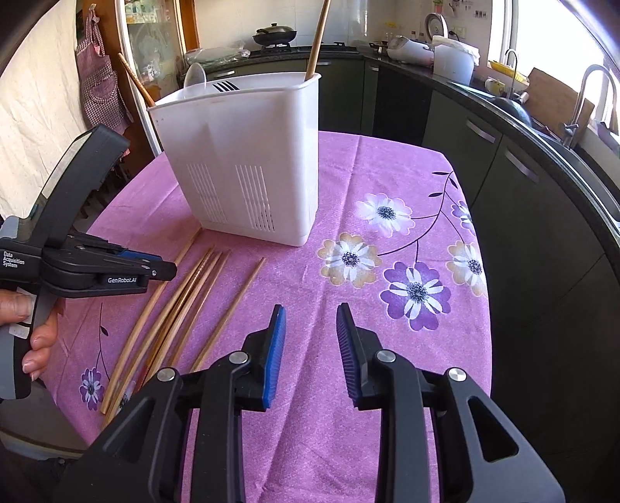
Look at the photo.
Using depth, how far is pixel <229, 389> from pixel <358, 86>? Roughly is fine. Just about 73 in.
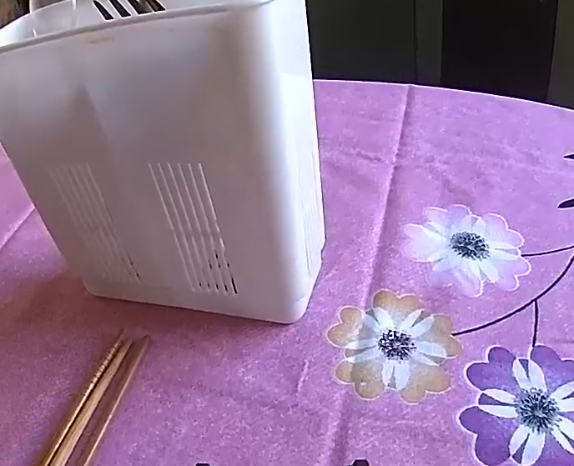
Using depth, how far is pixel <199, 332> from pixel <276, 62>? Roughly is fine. Just about 6 in.
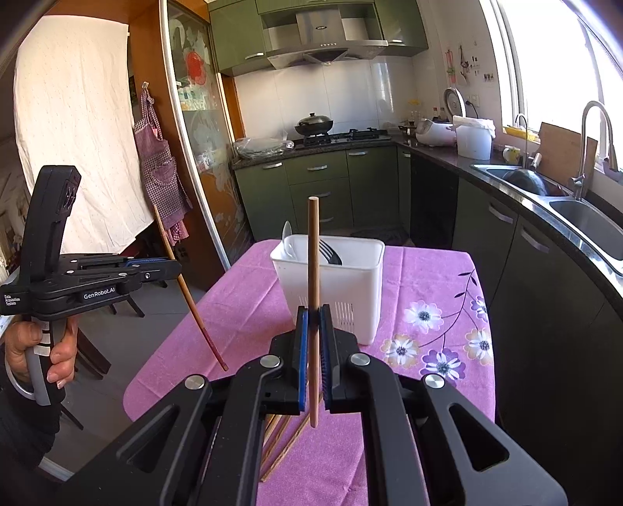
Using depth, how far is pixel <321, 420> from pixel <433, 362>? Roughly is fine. Just about 7 in.
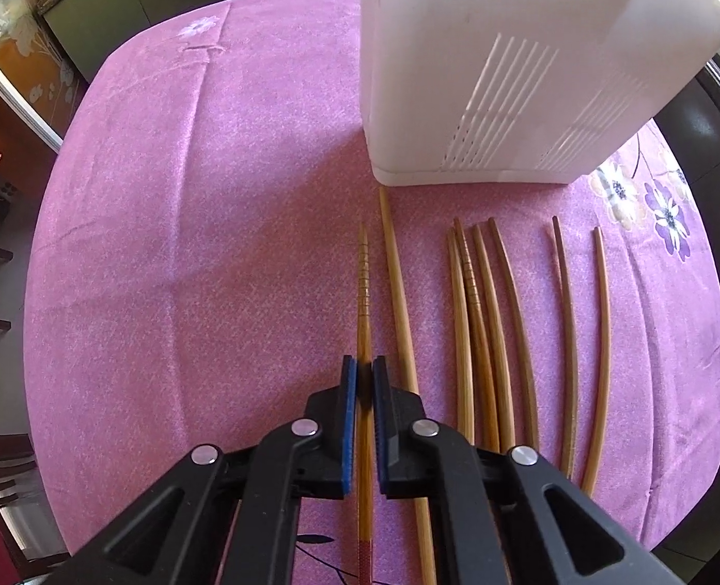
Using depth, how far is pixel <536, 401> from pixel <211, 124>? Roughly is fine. Just about 9 in.
